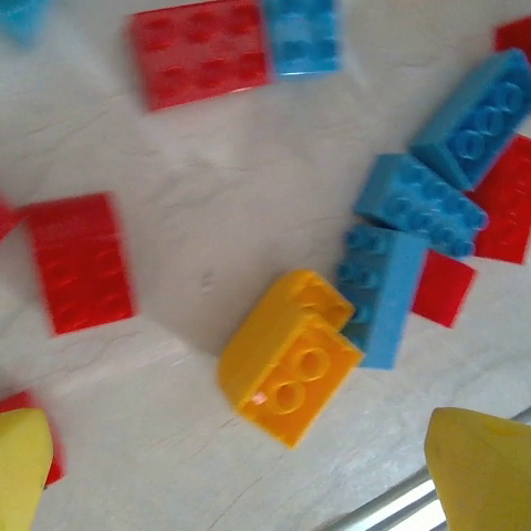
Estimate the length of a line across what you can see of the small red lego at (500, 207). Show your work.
True size ≈ 6.3 cm
Edge pixels: (487, 257), (520, 136)
Size in pixels = √((520 − 487)² + (257 − 136)²) = 125 px
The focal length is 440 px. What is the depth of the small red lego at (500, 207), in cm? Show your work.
Distance = focal length × true size / size in pixels = 440 × 6.3 / 125 = 22.2 cm
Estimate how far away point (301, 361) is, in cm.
17.2
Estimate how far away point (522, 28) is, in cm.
21.3
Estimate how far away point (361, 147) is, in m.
0.21
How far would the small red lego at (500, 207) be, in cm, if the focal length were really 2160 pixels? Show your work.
Distance = focal length × true size / size in pixels = 2160 × 6.3 / 125 = 108.9 cm
